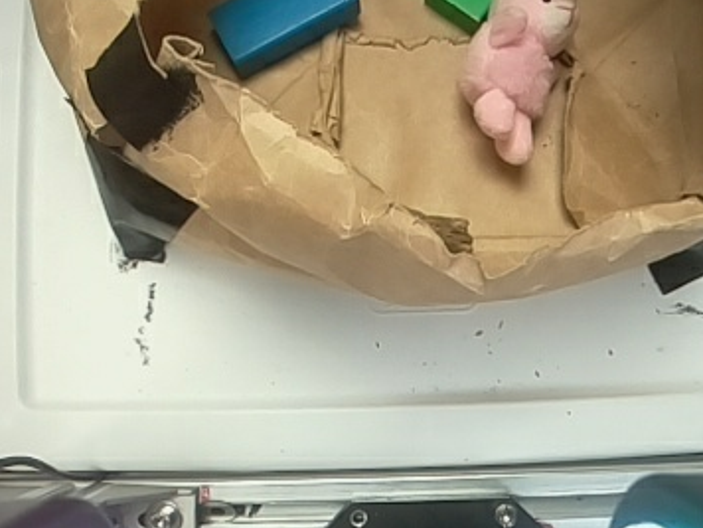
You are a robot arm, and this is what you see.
Looking at this photo, what's the depth of the paper bag seen at (336, 210), in cm? Roughly is fine. Answer in a sentence.

It's about 17 cm away.

Please estimate how far pixel (617, 97) lies from the paper bag seen at (336, 210). In cm, please. Roughly is fine. Tell me briefly.

~19 cm

Is pixel (127, 24) more than 30 cm from where the picture was taken?

nope

Let me know the depth of pixel (222, 283). In cm, please. Roughly is fine. Tell me briefly.

Close to 28 cm.

How far is pixel (617, 97) from where the picture was taken, in cm? Roughly is fine. Tell me briefly.

About 29 cm from the camera.

Identify whichever of pixel (271, 309) and pixel (241, 188) lies farther from the camera. Answer in a sentence.

Pixel (271, 309) lies farther out.

does pixel (630, 206) exceed 20 cm in distance from the camera

yep

How far does pixel (139, 501) lie from the point of view of this shot, in cm? Roughly is fine. Answer in a sentence.

I'd say 26 cm.

